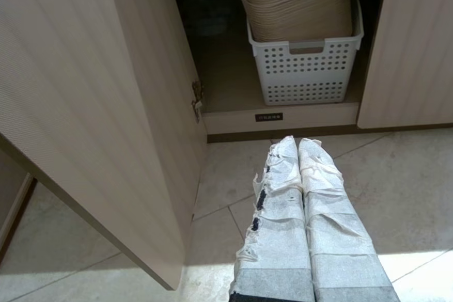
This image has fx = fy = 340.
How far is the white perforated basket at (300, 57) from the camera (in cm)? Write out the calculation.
True size ≈ 24.0 cm
Endpoints: (258, 69), (360, 42)
Size in pixels = sqrt((360 - 258)^2 + (69 - 42)^2) = 106 px
Depth = focal length * true size / size in pixels = 340 * 24.0 / 106 = 77.0 cm
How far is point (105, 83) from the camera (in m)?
0.43
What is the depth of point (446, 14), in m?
0.61
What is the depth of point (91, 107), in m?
0.40
